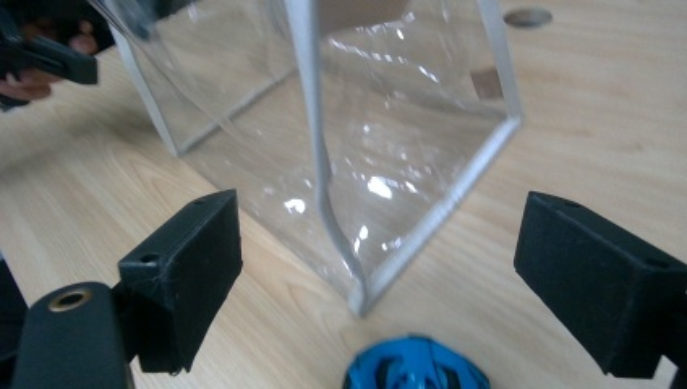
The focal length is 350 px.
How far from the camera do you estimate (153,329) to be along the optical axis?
62mm

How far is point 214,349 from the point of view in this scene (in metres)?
0.208

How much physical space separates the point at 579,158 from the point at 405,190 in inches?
4.98

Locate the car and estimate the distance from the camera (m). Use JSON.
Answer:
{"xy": [417, 368], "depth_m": 0.163}

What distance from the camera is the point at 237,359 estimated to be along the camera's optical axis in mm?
202

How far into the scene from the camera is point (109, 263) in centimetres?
26.7

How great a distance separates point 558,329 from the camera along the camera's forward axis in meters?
0.182

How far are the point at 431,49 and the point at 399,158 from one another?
0.173 m

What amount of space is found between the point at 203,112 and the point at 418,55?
24.4 cm

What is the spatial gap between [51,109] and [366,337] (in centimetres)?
52.2

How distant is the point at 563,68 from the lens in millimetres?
325

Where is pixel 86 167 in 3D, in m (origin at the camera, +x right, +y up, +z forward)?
(-0.263, 0.027, 0.359)

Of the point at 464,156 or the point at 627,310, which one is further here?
the point at 464,156

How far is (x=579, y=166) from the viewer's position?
24.8 cm

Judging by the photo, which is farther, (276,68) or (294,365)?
(276,68)

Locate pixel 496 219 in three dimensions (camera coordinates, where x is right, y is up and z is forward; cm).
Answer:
(10.1, -1.7, 23.2)

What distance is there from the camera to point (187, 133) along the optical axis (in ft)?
1.198

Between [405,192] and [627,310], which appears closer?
[627,310]

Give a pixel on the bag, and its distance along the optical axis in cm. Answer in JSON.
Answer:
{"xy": [389, 162], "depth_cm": 28.3}
